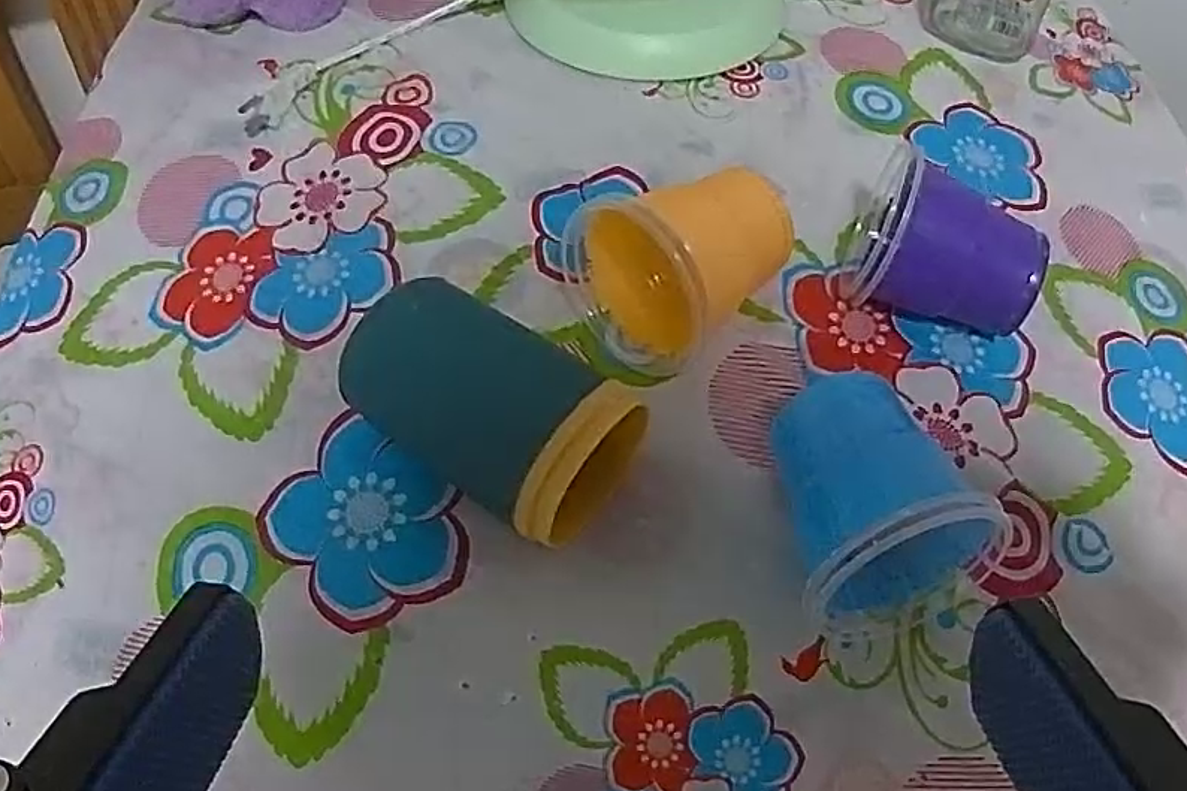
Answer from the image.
Which side of the purple cup near (947, 253) would you tap to send it away from the middle of the picture, left or right?
a: right
b: left
-> b
Scanning this photo from bottom to top, which of the orange cup near (689, 280) or the blue cup near (881, 509) do you reach last?
a: the orange cup
b: the blue cup
-> a
In pixel coordinates where y counts downward from the top row, which of the blue cup near (881, 509) or the purple cup near (947, 253) has the larger y value?
a: the blue cup
b: the purple cup
-> a
Suppose the image is rotated so its right edge becomes the top edge. Would the orange cup near (689, 280) be above or below the blue cup near (881, 509)?
a: below
b: above
-> a
From which side of the photo should a sideways-moving cover start so that the orange cup near (689, 280) stays visible longer than the purple cup near (947, 253), left or right?
a: left
b: right
-> b
